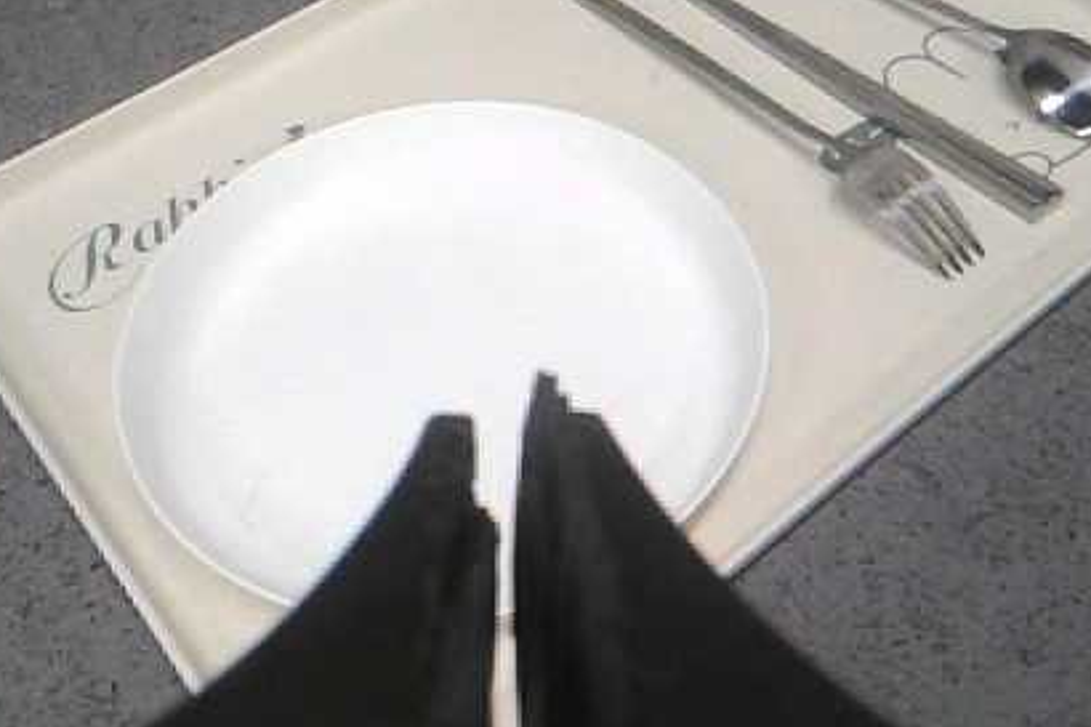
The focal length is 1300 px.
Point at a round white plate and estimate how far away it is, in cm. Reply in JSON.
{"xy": [413, 259], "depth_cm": 40.5}
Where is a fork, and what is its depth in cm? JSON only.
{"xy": [892, 185], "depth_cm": 39.6}
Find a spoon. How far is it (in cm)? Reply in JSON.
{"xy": [1068, 81], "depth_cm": 43.0}
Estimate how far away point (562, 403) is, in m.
0.117
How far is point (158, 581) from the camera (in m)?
0.334
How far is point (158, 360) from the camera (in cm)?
37.1
